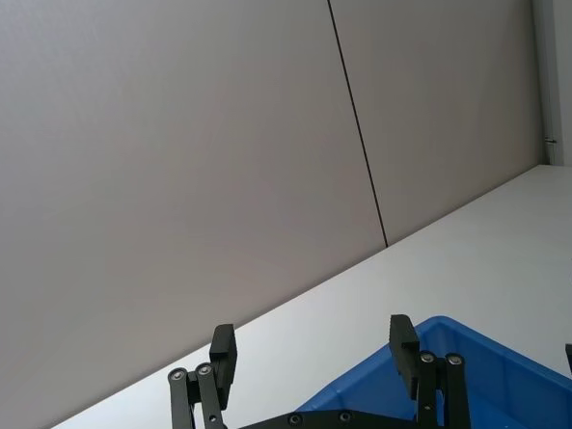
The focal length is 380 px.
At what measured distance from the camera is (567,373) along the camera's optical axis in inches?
13.27

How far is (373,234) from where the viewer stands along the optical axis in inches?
24.91

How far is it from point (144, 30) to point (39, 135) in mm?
168

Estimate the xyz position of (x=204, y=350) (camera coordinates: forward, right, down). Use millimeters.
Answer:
(518, -111, 183)

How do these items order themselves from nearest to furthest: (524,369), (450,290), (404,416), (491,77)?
(524,369), (404,416), (450,290), (491,77)

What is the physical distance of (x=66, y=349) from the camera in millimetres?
452

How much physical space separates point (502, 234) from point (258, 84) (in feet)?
1.416

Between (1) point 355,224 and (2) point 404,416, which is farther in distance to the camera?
(1) point 355,224

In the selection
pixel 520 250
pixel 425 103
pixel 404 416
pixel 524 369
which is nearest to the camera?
pixel 524 369

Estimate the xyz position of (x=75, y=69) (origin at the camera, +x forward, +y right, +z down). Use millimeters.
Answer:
(418, -234, -161)

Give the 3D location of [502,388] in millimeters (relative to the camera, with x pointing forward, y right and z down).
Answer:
(301, 172, 138)

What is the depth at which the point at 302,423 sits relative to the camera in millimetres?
120

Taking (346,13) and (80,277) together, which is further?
(346,13)

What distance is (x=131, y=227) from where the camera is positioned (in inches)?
18.23

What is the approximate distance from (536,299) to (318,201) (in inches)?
11.92

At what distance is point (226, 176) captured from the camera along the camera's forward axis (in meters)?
0.507

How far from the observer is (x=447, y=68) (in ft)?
2.079

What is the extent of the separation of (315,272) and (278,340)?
0.136 meters

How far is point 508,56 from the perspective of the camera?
0.686 metres

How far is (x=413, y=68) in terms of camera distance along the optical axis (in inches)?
23.89

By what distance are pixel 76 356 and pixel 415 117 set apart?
59.6 centimetres

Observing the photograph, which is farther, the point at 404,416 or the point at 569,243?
the point at 569,243

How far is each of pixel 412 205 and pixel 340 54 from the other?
0.283m
